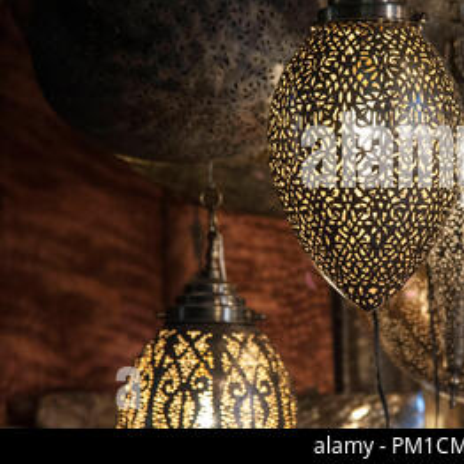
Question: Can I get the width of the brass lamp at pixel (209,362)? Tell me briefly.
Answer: The brass lamp at pixel (209,362): about 0.18 m.

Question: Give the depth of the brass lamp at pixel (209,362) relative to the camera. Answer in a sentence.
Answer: It's about 2.49 m away.

